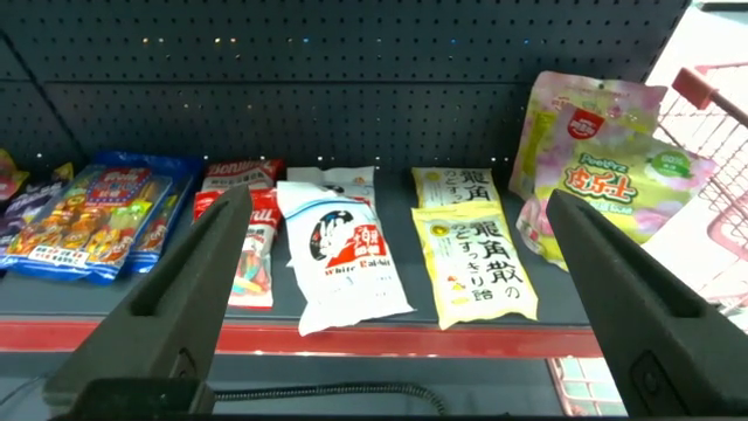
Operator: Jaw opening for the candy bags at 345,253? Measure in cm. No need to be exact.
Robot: ~12 centimetres
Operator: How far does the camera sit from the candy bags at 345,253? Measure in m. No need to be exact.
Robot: ~0.46 metres
